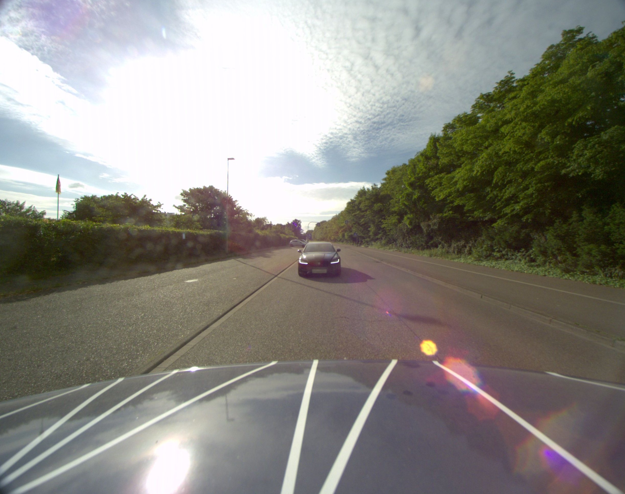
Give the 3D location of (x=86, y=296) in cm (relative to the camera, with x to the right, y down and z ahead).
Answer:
(-620, 134, 651)

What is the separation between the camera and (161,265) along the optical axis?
12.7 metres

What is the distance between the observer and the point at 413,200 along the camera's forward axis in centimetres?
2261

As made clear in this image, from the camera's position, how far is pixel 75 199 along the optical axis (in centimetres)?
3471

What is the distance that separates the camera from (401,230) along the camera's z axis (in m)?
28.0

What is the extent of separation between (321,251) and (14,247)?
1110 cm

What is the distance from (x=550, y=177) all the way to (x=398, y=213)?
25941 mm

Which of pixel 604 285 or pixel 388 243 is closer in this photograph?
pixel 604 285

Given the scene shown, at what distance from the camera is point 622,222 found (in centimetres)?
733

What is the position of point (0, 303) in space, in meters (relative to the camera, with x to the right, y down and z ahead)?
(-7.21, 1.30, 5.53)

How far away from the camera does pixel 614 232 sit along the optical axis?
24.1ft

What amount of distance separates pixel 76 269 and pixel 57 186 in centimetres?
1379

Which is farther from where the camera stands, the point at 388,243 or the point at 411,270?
the point at 388,243

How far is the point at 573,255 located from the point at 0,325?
17002 mm

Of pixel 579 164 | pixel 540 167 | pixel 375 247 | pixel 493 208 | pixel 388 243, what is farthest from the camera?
pixel 375 247

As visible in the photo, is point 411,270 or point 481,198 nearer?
point 411,270

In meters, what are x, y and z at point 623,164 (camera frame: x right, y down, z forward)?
(11.32, -3.02, 8.25)

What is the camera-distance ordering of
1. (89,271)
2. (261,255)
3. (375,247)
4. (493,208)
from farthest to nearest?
(375,247)
(261,255)
(493,208)
(89,271)

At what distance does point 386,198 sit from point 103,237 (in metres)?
39.1

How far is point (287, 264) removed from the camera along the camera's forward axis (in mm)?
16042

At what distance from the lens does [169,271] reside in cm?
1123

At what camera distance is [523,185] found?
10.7 meters

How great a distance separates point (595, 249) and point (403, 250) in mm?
17863
